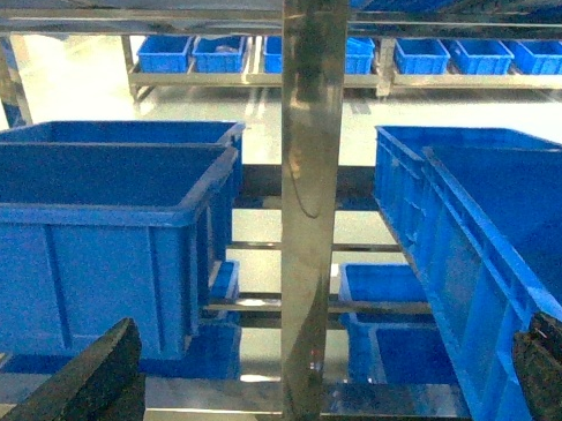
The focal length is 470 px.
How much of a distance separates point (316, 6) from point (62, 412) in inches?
9.75

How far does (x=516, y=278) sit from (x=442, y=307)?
0.22 meters

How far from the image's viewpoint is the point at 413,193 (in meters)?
0.70

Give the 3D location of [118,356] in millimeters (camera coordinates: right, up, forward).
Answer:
(-30, -28, 88)

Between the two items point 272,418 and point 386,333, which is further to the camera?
point 386,333

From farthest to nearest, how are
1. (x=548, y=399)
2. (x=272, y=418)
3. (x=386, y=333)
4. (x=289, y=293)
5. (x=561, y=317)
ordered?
1. (x=386, y=333)
2. (x=272, y=418)
3. (x=289, y=293)
4. (x=561, y=317)
5. (x=548, y=399)

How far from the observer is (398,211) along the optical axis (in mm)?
796

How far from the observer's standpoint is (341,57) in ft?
0.91

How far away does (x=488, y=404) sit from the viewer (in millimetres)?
379

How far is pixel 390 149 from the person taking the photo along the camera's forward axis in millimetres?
864

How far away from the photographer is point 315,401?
42.7 centimetres

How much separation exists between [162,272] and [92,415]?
388 mm

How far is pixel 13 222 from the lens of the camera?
17.00 inches

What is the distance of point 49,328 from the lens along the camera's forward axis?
488 mm

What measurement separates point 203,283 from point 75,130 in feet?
2.38

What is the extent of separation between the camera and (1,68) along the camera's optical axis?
1.03 meters

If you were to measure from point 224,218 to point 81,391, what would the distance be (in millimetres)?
643

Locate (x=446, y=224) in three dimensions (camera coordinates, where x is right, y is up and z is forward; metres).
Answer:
(0.193, -0.016, 0.539)

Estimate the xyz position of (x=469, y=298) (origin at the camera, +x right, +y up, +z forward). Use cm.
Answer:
(18.4, -8.6, 44.9)

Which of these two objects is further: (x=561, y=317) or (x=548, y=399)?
(x=561, y=317)

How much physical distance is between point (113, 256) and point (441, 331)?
0.36 m

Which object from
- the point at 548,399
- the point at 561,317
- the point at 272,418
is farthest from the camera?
the point at 272,418

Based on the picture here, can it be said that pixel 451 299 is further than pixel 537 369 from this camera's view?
Yes
